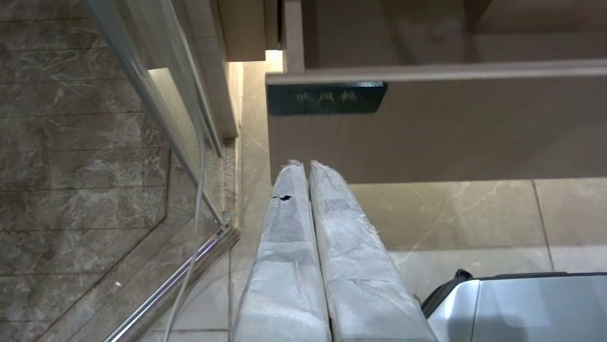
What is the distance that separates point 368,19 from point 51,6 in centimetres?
71.8

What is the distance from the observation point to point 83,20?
34.00 inches

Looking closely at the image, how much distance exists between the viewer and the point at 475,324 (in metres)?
0.485

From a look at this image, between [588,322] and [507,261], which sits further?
[507,261]

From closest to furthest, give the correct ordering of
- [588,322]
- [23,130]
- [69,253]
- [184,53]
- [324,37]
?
[184,53] → [588,322] → [324,37] → [69,253] → [23,130]

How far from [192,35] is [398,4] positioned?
31.3 centimetres

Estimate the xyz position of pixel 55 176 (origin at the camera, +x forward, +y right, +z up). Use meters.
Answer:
(0.735, -0.472, -0.009)

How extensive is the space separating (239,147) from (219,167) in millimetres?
76

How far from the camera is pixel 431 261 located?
30.06 inches

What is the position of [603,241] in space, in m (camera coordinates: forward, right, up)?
(0.798, 0.555, -0.132)

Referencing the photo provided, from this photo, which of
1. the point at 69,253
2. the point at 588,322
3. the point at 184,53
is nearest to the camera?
the point at 184,53

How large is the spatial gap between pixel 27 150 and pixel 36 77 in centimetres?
16.9

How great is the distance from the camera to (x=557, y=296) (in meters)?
0.503

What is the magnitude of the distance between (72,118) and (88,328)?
0.412 metres

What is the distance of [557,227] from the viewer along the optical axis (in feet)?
2.634

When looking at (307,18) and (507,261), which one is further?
(507,261)

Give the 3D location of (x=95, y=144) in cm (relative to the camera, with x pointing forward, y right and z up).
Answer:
(77.0, -41.0, 5.2)

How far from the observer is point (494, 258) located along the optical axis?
773 mm

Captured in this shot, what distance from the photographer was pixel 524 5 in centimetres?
56.6

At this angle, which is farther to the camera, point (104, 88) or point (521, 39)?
point (104, 88)

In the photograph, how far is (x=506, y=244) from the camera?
78.4cm

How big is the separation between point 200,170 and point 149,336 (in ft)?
1.126

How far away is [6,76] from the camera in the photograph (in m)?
0.810
